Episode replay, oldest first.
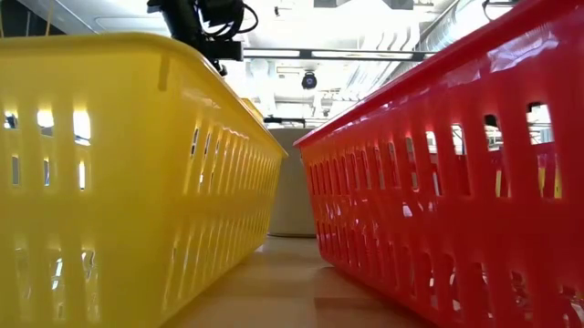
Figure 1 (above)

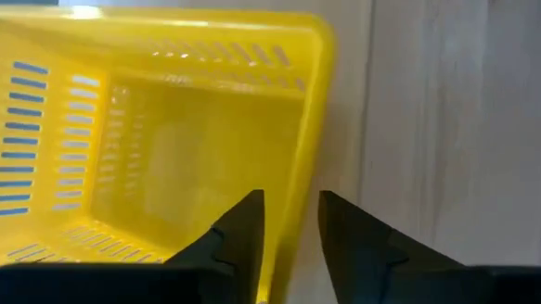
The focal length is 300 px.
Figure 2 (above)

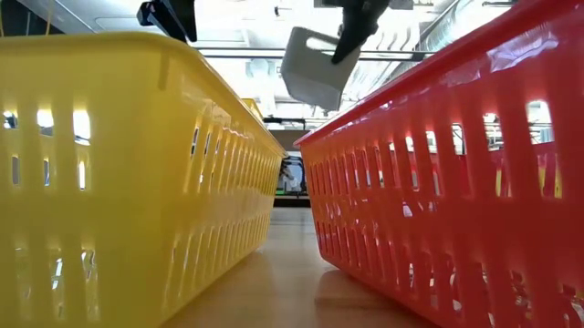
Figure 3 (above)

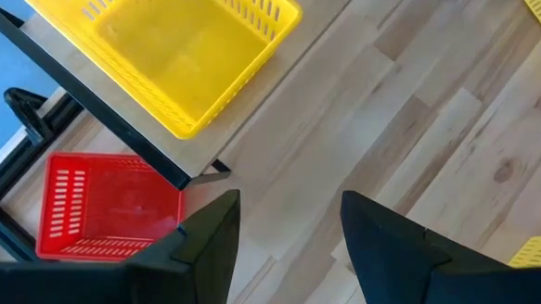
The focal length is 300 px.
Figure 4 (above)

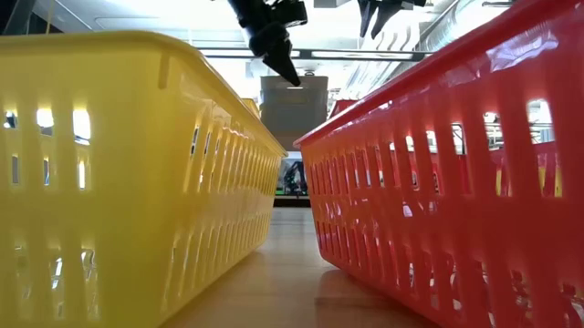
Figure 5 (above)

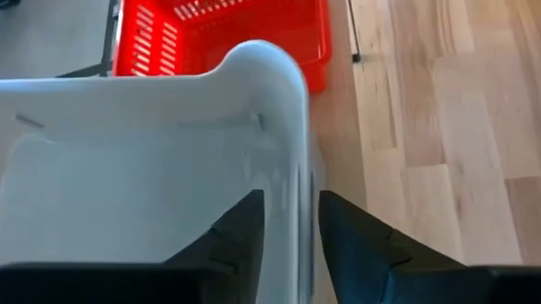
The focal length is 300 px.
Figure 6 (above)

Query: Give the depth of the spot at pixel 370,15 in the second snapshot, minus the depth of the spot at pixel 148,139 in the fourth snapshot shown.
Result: 4.2 cm
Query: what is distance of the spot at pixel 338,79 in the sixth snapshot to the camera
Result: about 20.9 cm
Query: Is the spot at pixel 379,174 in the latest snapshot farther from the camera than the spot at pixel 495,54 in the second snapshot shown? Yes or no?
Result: yes
